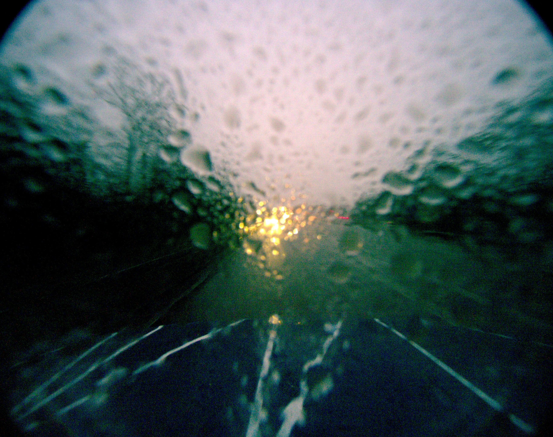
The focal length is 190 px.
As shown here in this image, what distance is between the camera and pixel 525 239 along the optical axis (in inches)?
153

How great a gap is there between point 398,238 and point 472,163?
48741mm

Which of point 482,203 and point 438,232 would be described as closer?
point 438,232

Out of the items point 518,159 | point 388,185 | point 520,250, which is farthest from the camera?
point 388,185

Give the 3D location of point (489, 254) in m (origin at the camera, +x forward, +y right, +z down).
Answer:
(4.56, 4.98, 0.79)

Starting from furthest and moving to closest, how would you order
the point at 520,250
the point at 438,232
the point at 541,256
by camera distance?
the point at 438,232, the point at 520,250, the point at 541,256

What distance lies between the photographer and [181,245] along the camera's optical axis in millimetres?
13361

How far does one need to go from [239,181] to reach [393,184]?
56.2m

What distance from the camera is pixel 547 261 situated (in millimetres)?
3528

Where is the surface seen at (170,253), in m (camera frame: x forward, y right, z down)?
(10.32, -5.71, 1.75)

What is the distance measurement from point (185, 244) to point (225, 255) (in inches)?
255

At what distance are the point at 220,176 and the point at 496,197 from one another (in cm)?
6047

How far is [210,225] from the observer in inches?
1103

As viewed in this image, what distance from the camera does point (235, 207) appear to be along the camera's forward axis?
49390 millimetres

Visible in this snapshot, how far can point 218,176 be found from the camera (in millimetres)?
62033

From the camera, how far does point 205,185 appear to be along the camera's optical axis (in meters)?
32.9

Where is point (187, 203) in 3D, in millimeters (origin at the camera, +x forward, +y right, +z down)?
(23573, -10954, -2076)

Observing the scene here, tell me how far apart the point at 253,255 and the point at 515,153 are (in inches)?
1721

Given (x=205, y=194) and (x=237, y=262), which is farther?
(x=205, y=194)

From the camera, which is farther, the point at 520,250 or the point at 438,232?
the point at 438,232

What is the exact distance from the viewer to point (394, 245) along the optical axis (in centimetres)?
1076

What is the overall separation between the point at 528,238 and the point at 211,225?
2942cm

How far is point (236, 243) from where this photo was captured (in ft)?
41.1
